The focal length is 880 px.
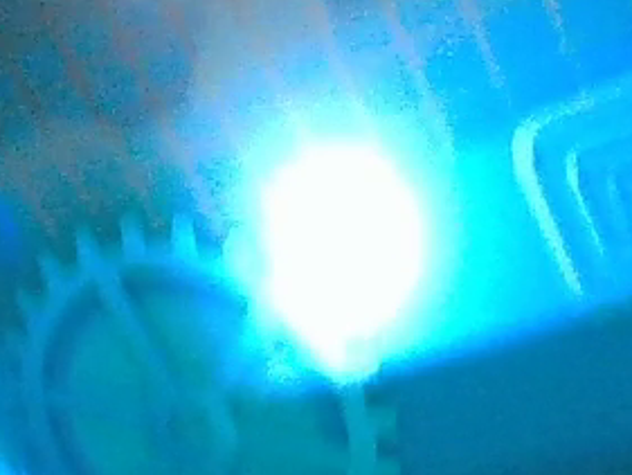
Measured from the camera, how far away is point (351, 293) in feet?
1.690

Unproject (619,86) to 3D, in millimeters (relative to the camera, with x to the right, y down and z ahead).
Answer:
(148, -74, 424)

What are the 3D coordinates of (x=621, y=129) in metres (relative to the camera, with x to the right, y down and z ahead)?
(0.152, -0.054, 0.431)

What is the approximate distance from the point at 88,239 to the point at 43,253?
37mm

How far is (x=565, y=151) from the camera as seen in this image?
444 millimetres

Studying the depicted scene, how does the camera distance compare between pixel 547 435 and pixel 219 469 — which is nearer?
pixel 547 435

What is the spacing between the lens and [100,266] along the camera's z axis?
22.45 inches

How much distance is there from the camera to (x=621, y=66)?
1.381ft

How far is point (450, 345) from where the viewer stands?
19.85 inches

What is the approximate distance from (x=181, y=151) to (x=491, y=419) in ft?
0.788

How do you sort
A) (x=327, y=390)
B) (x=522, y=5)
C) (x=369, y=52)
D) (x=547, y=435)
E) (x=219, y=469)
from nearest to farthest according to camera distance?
(x=522, y=5), (x=369, y=52), (x=547, y=435), (x=327, y=390), (x=219, y=469)

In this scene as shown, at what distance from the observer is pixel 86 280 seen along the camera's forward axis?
0.577 metres

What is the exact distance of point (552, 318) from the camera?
0.477 m

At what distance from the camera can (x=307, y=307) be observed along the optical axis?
52.8 cm

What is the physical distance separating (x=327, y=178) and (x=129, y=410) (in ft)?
0.750

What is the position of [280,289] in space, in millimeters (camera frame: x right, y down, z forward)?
(-21, 31, 531)

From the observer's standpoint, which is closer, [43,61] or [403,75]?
[403,75]

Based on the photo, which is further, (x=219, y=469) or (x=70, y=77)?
(x=219, y=469)

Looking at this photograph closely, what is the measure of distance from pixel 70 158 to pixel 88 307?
0.101 m

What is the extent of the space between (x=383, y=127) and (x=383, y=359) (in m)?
0.140

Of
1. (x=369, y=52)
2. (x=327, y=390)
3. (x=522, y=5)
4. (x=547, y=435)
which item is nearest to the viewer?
(x=522, y=5)

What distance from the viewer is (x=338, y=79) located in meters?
0.474

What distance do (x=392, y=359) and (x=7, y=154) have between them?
0.272 meters
